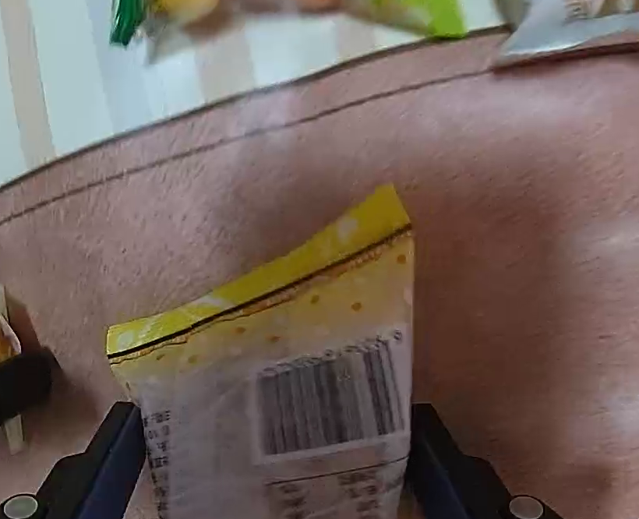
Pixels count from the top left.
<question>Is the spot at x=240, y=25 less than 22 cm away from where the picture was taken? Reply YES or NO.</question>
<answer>YES</answer>
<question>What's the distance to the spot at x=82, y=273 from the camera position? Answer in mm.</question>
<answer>about 154 mm</answer>
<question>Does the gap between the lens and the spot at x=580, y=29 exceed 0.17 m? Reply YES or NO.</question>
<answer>NO</answer>
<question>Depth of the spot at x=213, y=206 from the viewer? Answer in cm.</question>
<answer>about 13.7 cm</answer>
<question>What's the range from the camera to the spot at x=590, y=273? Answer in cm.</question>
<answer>about 11.5 cm</answer>
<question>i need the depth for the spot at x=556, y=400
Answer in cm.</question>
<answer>about 12.1 cm</answer>
